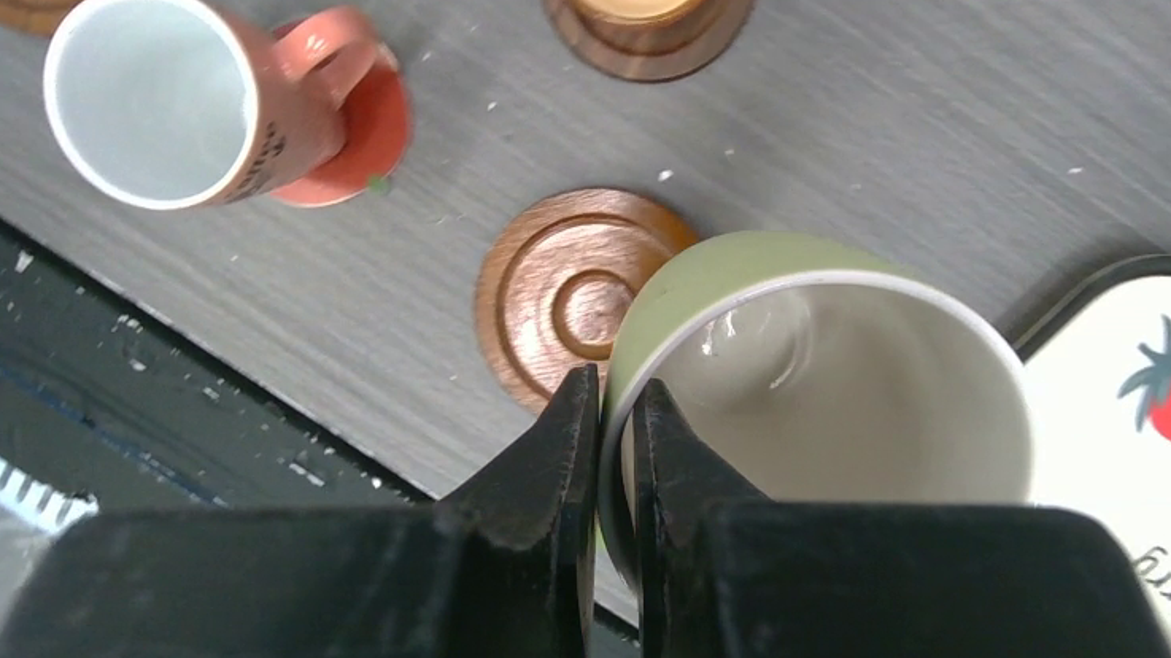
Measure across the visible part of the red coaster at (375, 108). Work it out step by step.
Real span ≈ 6.8 cm
Opposite edges: (310, 207), (403, 91)
Apparent span = √((403 − 310)² + (207 − 91)²) = 149 px
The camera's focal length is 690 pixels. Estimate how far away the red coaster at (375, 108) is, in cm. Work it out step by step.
Depth = focal length × real span / apparent span = 690 × 6.8 / 149 = 31.5 cm
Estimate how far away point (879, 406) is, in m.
0.172
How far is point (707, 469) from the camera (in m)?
0.090
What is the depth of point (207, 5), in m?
0.205
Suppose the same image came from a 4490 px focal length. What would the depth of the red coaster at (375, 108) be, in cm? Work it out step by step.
Depth = focal length × real span / apparent span = 4490 × 6.8 / 149 = 204.9 cm
